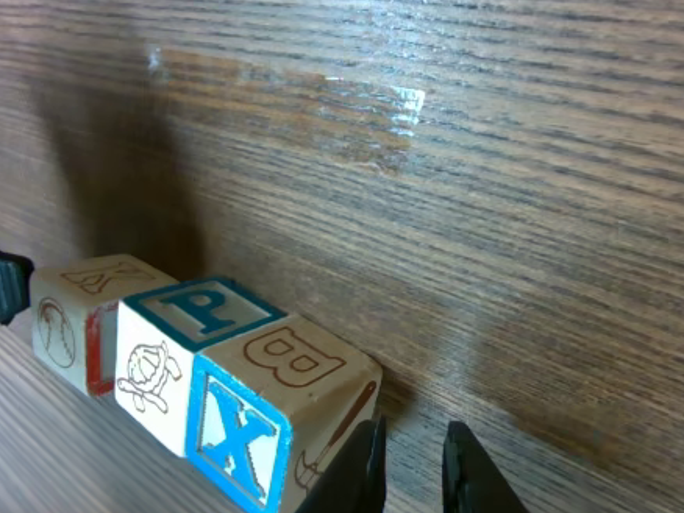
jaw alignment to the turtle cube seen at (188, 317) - left 2 inches and up 0 inches
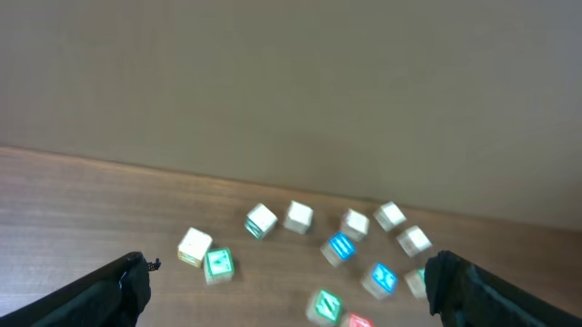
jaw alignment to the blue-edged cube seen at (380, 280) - right 5 inches and down 10 inches
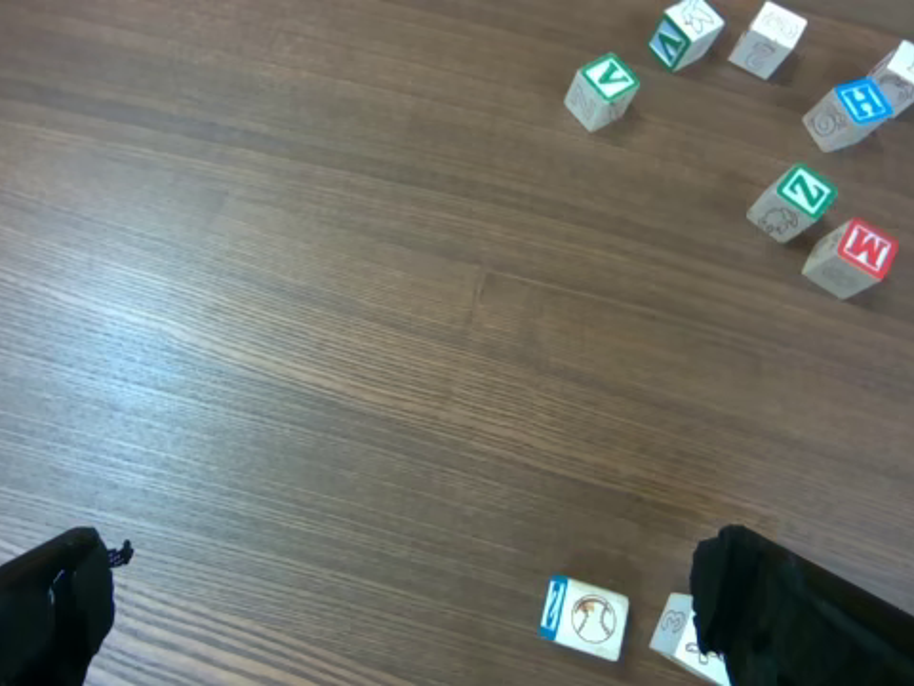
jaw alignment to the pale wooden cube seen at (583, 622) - right 3 inches and down 7 inches
